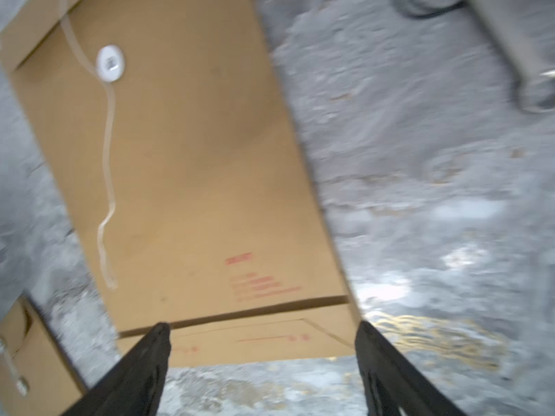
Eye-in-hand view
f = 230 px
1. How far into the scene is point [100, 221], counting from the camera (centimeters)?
Around 21.8 cm.
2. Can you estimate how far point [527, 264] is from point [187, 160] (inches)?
The distance is about 8.8 in.
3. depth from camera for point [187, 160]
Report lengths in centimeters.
That's 17.9 cm.
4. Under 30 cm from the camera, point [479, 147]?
yes
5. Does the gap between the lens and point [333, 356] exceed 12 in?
no
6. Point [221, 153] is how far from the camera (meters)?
That's 0.170 m.
